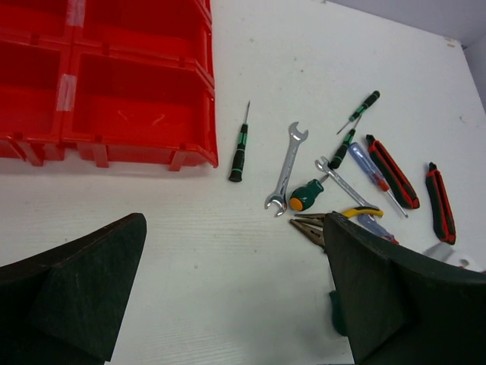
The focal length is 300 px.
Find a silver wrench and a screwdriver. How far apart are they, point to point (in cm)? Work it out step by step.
Silver wrench: at (277, 197), depth ≈ 44.6 cm
Screwdriver: at (357, 151), depth ≈ 52.4 cm
Offset in the image plane ≈ 16.9 cm
Depth offset = 52.4 − 44.6 = 7.8 cm
Distance = √(offset in the image plane² + depth offset²) = √(16.9² + 7.8²) = 18.6 cm
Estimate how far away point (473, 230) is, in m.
0.582
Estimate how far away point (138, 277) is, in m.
0.352
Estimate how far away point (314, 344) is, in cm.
40.2
